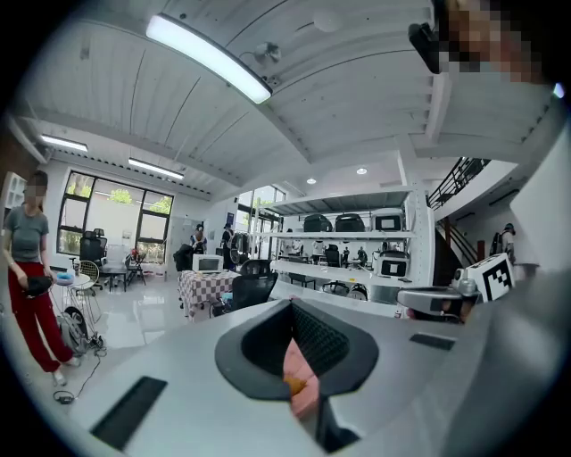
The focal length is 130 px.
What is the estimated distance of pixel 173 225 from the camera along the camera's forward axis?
10.514 feet

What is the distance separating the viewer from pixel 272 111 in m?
1.324

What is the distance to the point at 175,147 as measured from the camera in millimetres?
1850

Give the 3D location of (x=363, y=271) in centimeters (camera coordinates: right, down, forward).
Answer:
(87.9, 48.1, 136.6)

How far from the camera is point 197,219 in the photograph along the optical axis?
12.402 feet

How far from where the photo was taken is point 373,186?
5.346 metres

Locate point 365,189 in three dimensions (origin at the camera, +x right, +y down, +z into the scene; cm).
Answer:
(76.0, -38.2, 115.4)

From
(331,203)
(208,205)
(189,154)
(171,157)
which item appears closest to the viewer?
(331,203)

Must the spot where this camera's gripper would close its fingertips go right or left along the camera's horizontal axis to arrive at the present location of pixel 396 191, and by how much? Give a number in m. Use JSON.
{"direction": "right", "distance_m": 0.995}

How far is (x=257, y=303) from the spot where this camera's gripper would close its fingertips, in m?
1.361

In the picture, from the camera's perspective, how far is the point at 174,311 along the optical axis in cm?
167.5

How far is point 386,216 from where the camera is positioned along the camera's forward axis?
3.508 ft

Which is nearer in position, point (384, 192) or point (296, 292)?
point (384, 192)

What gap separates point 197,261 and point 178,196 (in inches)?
123.56

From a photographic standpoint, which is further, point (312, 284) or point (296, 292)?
point (312, 284)

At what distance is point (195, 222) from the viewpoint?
12.206ft

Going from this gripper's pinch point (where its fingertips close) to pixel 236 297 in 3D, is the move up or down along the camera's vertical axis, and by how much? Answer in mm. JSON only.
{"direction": "down", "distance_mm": 549}

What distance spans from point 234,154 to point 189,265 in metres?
2.144

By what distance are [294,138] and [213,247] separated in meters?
4.255

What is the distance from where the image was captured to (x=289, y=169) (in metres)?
2.387

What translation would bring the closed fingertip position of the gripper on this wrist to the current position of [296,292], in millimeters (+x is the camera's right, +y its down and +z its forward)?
(141, 834, 1678)

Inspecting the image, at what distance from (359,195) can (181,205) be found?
15.449 feet

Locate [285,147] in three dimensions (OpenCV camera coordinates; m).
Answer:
(-0.002, -1.361, 2.034)

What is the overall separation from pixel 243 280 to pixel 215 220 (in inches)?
163.61

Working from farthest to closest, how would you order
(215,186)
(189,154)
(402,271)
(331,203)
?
(215,186) → (189,154) → (331,203) → (402,271)

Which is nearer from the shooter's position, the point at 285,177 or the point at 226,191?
the point at 285,177

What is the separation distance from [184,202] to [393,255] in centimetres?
513.7
